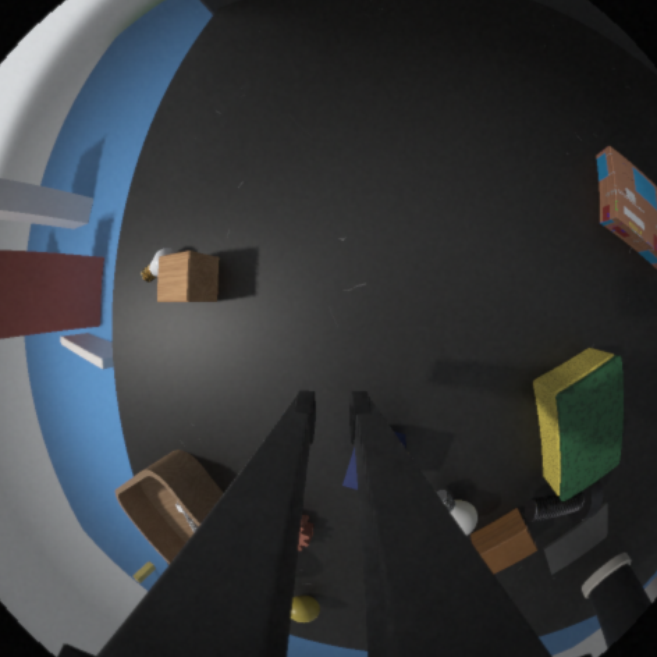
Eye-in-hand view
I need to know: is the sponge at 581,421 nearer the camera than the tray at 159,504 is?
yes

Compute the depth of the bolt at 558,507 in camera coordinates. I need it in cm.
Roughly 10.9 centimeters from the viewpoint.

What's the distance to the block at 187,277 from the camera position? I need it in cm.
Estimated at 15.3 centimeters.

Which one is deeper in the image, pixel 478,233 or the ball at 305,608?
The ball at 305,608 is the more distant one.

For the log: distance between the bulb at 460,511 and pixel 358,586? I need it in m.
0.171 meters or so.

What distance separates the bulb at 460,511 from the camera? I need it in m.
Around 0.135 meters.

